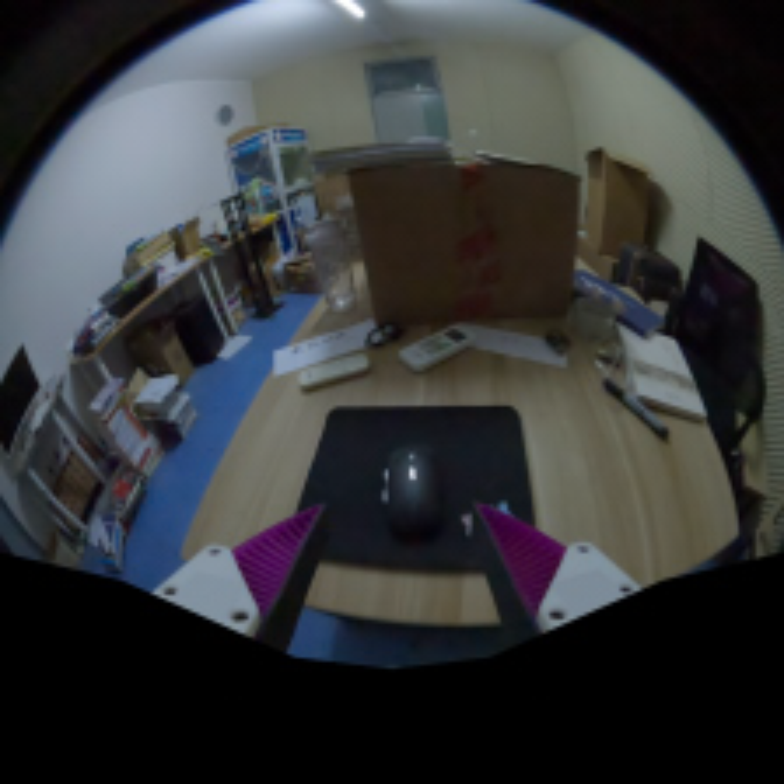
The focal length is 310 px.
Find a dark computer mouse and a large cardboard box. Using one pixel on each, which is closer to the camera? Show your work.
Dark computer mouse: at (414, 512), depth: about 26.9 cm
Large cardboard box: at (446, 243), depth: about 47.0 cm
Comparison: 26.9 < 47.0
Closer: dark computer mouse
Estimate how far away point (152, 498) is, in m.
1.092
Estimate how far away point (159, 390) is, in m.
1.284
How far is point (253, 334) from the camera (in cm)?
219.5
